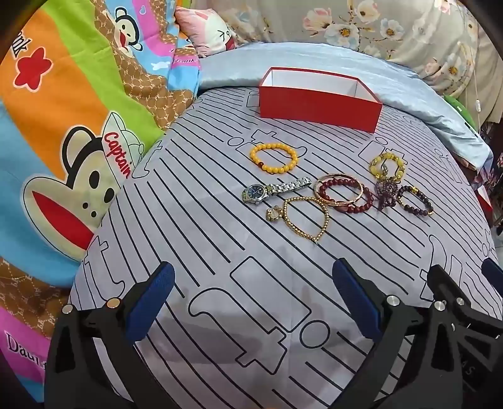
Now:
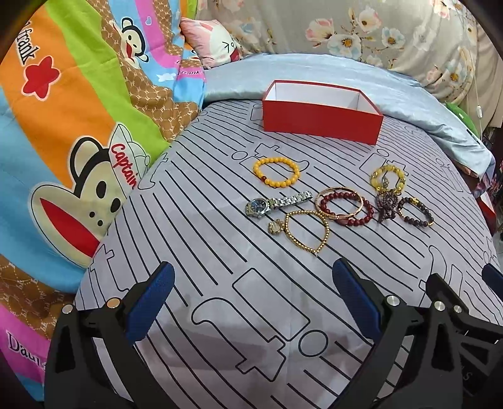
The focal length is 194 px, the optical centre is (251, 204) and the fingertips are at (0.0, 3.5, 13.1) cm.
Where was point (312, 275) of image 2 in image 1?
[313, 263]
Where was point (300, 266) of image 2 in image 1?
[300, 254]
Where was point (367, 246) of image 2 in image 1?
[367, 234]
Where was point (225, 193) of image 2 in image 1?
[221, 180]
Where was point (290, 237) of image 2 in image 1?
[289, 224]
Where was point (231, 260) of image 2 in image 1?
[228, 248]
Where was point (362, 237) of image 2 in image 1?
[363, 224]
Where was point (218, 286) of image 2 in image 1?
[215, 275]
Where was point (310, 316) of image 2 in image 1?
[311, 306]
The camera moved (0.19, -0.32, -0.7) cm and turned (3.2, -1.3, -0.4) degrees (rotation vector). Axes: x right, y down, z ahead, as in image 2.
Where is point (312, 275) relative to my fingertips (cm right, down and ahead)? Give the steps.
Match in image 1: (313, 263)
Lens distortion: small
Corrected for the turn = (313, 263) rotated by (-3.2, 1.3, 0.4) degrees = (319, 276)
Parallax in x = 319 - 312 = 7 px, too small to triangulate
Estimated depth ≈ 17.3 cm
Right of the camera ≈ 6.0 cm
Down from the camera ≈ 6.9 cm
Offset = (right, down, depth) - fingertips = (6.0, 6.9, 17.3) - (0.0, 3.5, 13.1) = (6.0, 3.4, 4.2) cm
Between the fingers? no
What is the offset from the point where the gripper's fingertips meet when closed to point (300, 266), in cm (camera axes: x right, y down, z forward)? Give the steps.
Match in image 1: (300, 254)
Lens distortion: small
Corrected for the turn = (300, 254) rotated by (-3.2, 1.3, 0.4) degrees = (305, 266)
Parallax in x = 305 - 300 = 5 px, too small to triangulate
Estimated depth ≈ 18.0 cm
Right of the camera ≈ 4.8 cm
Down from the camera ≈ 6.2 cm
Offset = (right, down, depth) - fingertips = (4.8, 6.2, 18.0) - (0.0, 3.5, 13.1) = (4.8, 2.7, 4.9) cm
Between the fingers? no
